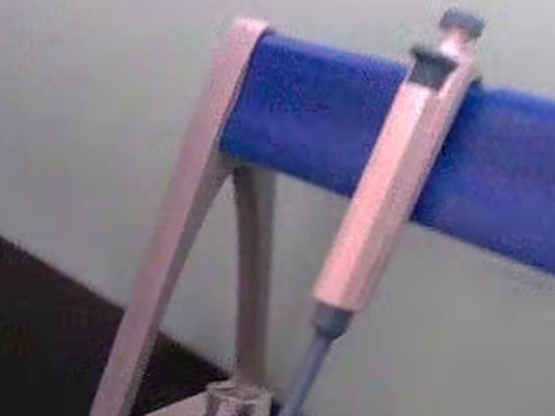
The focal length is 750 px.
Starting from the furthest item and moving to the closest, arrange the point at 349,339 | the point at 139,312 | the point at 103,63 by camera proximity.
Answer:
1. the point at 103,63
2. the point at 349,339
3. the point at 139,312

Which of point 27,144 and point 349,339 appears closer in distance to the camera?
point 349,339

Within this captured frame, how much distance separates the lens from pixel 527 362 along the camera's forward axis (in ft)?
1.50

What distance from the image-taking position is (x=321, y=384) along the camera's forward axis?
1.794ft

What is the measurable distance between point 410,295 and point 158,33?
289 mm

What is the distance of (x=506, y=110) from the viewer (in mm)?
338

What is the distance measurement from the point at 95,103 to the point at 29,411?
11.51 inches

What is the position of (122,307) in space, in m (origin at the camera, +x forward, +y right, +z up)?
(0.669, -0.142, -0.091)

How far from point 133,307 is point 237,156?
0.11m

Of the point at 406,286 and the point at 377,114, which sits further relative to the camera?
the point at 406,286

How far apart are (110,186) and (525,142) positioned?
41.9cm

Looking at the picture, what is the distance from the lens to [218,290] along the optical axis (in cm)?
60.5

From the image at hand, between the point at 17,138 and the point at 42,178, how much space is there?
0.05 metres

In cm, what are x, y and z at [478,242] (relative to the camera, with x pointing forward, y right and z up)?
(33.4, 8.7, -1.6)

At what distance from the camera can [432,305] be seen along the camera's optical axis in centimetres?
48.9

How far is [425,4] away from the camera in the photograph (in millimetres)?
473

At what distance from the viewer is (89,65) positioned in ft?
2.16

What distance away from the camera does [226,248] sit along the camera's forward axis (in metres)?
0.59

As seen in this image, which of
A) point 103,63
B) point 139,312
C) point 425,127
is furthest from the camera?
point 103,63

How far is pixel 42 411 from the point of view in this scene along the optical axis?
487 millimetres

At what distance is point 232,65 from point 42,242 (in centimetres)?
39.9

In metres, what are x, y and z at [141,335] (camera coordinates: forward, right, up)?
(0.428, -0.080, -0.075)

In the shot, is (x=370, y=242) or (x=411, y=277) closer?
(x=370, y=242)
